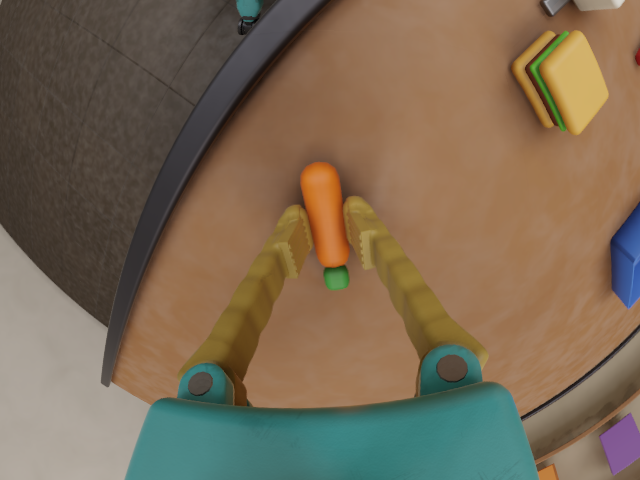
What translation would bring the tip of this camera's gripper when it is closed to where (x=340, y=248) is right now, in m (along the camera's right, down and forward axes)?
(0.008, 0.017, -0.001)

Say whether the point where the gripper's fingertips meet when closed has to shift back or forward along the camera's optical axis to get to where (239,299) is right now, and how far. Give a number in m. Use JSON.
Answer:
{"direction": "back", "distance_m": 0.067}

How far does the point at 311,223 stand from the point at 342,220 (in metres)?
0.02

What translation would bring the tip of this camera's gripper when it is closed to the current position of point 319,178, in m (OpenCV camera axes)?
(-0.005, -0.024, -0.026)

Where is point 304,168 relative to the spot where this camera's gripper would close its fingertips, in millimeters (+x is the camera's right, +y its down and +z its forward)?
(-15, -36, -5)

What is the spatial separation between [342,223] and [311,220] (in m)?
0.02

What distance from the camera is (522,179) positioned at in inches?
6.51

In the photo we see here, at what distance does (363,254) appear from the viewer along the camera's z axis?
0.465ft

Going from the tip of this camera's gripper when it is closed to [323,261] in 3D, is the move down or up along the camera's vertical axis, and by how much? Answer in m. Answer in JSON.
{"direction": "down", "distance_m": 0.026}

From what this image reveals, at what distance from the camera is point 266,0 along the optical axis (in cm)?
65.4

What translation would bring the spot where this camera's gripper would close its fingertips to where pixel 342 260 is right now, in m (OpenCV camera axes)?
(0.010, 0.025, 0.004)

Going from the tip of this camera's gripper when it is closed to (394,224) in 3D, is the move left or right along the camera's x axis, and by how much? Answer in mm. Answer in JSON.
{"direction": "right", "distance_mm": 50}

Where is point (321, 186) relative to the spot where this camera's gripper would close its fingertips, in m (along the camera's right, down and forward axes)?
(-0.004, -0.020, -0.025)

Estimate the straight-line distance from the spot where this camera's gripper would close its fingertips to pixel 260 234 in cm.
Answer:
5.5

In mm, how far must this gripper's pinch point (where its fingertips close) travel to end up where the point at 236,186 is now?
69

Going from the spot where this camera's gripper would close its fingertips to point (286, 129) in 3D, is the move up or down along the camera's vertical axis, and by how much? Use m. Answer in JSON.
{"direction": "up", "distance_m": 0.059}

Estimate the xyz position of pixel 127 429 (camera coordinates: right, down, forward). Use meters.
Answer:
(-1.430, 1.408, 1.255)

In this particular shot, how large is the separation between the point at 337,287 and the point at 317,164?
0.284ft

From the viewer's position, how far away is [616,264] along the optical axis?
0.622 ft

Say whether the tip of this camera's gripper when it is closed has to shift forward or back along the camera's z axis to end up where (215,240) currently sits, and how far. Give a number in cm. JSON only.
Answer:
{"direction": "forward", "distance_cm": 2.6}
